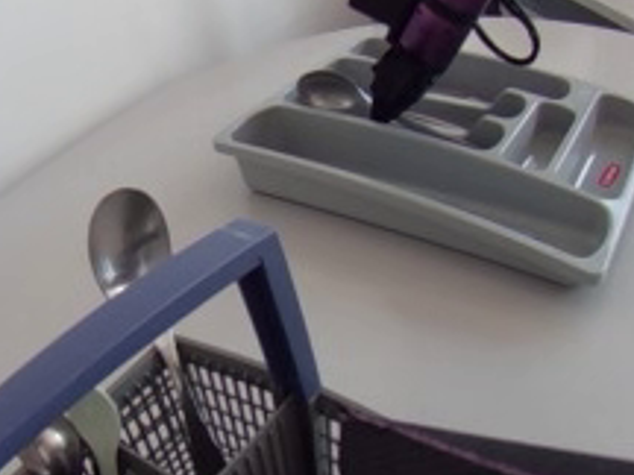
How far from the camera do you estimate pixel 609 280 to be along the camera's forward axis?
47.4 centimetres

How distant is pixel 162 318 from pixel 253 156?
0.407 m

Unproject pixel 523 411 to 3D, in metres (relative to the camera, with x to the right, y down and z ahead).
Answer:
(0.133, 0.104, 0.392)

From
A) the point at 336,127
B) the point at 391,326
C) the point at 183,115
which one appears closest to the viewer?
the point at 391,326

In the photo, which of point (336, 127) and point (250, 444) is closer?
point (250, 444)

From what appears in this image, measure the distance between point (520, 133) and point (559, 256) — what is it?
16.9 centimetres

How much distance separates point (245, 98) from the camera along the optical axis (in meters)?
0.810

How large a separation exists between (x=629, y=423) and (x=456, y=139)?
32.1 cm

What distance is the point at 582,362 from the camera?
0.416 m

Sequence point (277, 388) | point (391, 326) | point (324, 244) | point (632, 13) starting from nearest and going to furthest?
point (277, 388)
point (391, 326)
point (324, 244)
point (632, 13)

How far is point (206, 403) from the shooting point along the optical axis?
0.317m

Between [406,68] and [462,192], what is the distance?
0.370 feet

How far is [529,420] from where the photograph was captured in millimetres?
386

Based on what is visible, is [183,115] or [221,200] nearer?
[221,200]

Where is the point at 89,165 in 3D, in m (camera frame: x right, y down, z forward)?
(-0.256, -0.084, 0.722)

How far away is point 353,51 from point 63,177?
0.363 m

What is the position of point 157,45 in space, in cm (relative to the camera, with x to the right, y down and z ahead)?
(-21.6, -27.3, 89.2)

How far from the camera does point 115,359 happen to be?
167 millimetres

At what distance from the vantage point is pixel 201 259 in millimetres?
199

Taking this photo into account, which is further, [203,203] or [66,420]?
[203,203]

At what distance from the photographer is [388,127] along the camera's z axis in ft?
1.922

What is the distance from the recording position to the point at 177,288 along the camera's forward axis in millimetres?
186

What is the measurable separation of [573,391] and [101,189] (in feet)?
1.645
